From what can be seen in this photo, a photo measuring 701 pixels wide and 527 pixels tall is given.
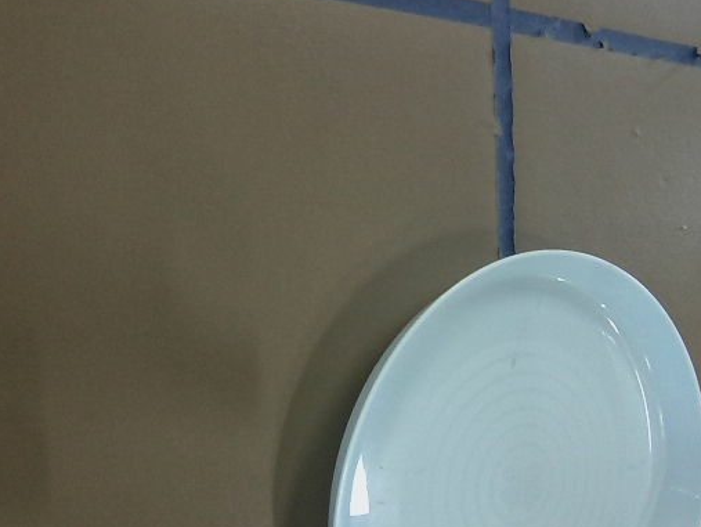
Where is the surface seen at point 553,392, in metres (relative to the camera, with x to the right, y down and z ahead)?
(0.084, 0.053, 0.264)

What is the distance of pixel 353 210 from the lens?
225 mm

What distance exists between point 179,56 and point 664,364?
9.36 inches

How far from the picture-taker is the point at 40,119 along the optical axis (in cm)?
18.0

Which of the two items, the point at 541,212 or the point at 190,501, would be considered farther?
the point at 541,212

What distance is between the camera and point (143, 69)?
192 mm

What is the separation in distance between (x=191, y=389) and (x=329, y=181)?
81 mm

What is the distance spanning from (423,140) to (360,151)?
0.028 metres

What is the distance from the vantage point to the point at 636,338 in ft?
0.919

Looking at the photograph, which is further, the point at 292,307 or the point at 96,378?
the point at 292,307

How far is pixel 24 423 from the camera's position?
0.178 meters

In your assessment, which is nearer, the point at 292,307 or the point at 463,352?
the point at 292,307

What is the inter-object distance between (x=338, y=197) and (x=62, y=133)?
0.286 ft

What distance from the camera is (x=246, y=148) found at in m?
0.207

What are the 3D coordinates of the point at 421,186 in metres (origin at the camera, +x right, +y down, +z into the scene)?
(0.026, -0.029, 0.238)

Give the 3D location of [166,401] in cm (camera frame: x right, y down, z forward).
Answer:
(-5.5, 4.1, 19.6)

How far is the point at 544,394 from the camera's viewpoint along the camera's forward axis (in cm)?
26.1

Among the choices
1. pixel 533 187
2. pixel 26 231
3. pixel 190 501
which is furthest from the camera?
pixel 533 187

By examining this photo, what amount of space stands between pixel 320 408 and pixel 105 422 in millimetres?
67

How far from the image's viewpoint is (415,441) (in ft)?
0.758

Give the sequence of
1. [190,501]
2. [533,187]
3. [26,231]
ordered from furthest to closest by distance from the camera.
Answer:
1. [533,187]
2. [190,501]
3. [26,231]

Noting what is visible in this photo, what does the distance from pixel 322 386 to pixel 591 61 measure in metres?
0.185

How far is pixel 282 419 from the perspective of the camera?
0.697ft
